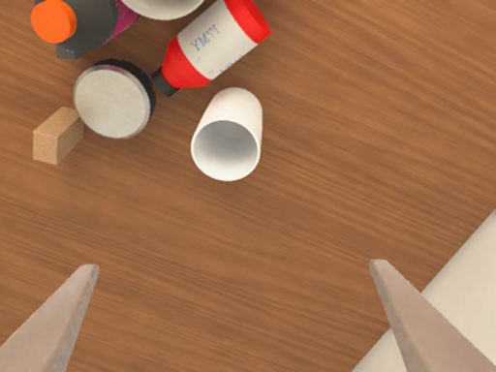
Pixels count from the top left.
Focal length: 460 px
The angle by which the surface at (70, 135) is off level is 90 deg.
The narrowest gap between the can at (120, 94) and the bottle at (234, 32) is 16 mm.
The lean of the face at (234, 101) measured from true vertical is 2 deg.
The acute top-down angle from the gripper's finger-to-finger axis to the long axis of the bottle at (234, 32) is 39 deg.
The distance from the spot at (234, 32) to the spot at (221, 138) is 136 mm.
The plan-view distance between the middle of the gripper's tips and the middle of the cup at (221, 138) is 85 mm.
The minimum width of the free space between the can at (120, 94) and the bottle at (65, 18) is 31 mm.
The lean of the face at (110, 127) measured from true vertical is 90 deg.
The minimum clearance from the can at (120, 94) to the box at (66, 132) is 9 mm.
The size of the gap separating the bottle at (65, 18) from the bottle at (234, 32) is 40 mm.
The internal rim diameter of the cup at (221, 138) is 63 mm.
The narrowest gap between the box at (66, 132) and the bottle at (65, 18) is 107 mm.
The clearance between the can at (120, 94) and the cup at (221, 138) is 59 mm.
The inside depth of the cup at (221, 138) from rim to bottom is 92 mm.
